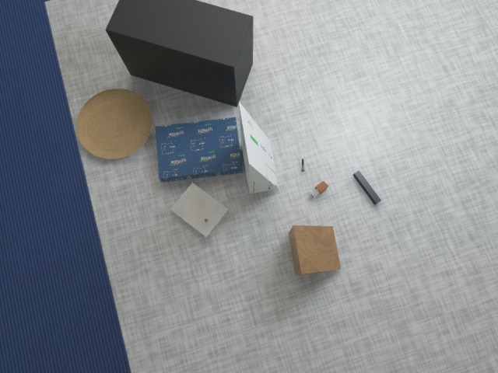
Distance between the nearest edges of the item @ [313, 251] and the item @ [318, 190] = 5 centimetres
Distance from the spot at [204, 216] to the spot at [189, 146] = 13 centimetres
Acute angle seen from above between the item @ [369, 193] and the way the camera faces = 32 deg
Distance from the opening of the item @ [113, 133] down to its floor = 1 centimetre
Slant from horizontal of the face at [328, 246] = 48 deg
